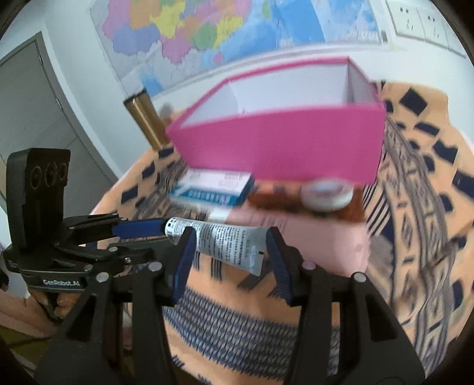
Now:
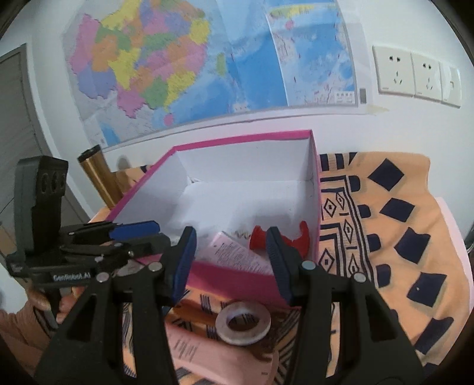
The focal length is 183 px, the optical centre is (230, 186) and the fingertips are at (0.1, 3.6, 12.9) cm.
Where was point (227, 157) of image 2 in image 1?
[278, 82]
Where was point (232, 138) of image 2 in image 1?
[282, 65]
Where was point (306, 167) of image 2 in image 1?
[347, 89]
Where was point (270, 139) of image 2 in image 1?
[315, 65]
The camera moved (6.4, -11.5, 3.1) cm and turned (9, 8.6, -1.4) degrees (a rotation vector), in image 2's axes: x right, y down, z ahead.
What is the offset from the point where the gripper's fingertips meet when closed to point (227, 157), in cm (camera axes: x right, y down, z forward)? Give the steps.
Match in image 1: (278, 82)
Lens distortion: too large to triangulate
Depth by eye: about 37.4 cm
Right of the camera: about -0.6 cm
Down from the camera: about -6.1 cm
From the fingertips = (right, down, depth) - fingertips = (-0.6, -6.1, 37.4) - (0.1, 3.6, 12.9) = (-0.7, -9.7, 24.5) cm
Between the fingers? no
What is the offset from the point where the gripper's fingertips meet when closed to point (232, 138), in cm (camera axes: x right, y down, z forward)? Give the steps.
Match in image 1: (282, 65)
Lens distortion: too large to triangulate
Depth by eye: about 34.4 cm
Right of the camera: about 0.4 cm
Down from the camera: about -9.4 cm
From the fingertips = (right, down, depth) - fingertips = (0.4, -9.4, 34.4) - (0.1, 3.6, 12.9) = (0.3, -13.0, 21.5) cm
Between the fingers? no
